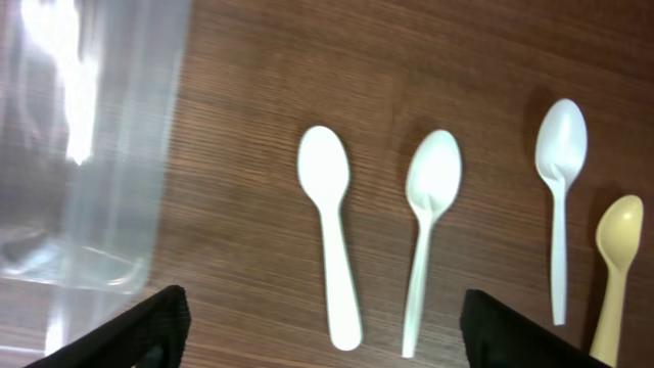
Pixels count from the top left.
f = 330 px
1. Cropping away the half of the image with the white plastic spoon near [562, 144], which half would be kept, left or right?
left
2. For the white plastic spoon near [562, 144] to stay on its side of the gripper but get farther away, must it move left or right in the camera's view?
right
3. Should a hand pushing the yellow spoon near [620, 224] toward the gripper rest on its left side, camera's view?
no
